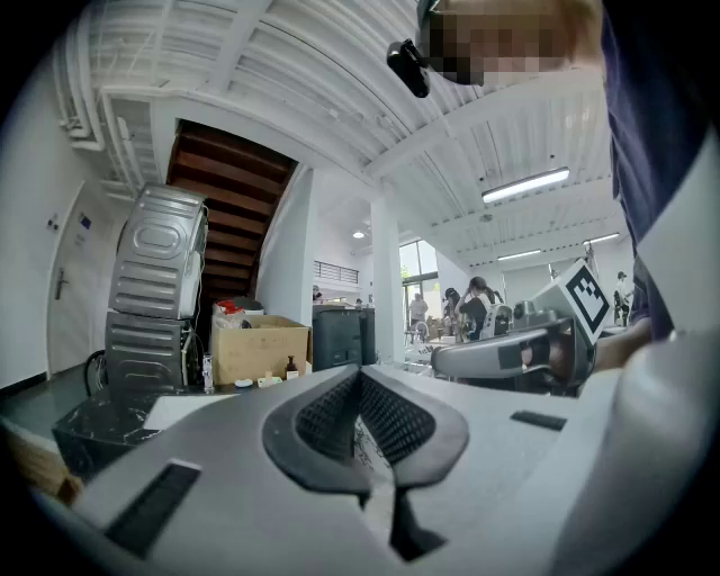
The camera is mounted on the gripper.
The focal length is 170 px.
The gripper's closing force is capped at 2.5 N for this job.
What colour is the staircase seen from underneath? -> The staircase is dark reddish-brown.
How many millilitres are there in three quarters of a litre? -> 750 millilitres
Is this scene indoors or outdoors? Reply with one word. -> Indoors
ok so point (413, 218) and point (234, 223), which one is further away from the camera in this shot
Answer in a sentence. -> Of point (413, 218) and point (234, 223), the more distant from the viewpoint is point (413, 218).
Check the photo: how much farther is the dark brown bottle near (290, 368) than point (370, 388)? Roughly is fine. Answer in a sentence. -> Seen from the camera, the dark brown bottle near (290, 368) lies further off than point (370, 388) by about 0.8 m.
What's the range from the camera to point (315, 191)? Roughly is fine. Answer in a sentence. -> In this image, the depth of point (315, 191) is roughly 1.5 m.
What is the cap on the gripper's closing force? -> 2.5 N
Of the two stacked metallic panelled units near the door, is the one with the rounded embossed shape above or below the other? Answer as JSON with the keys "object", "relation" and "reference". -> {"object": "metallic unit with the rounded embossed shape", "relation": "above", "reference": "other metallic unit"}
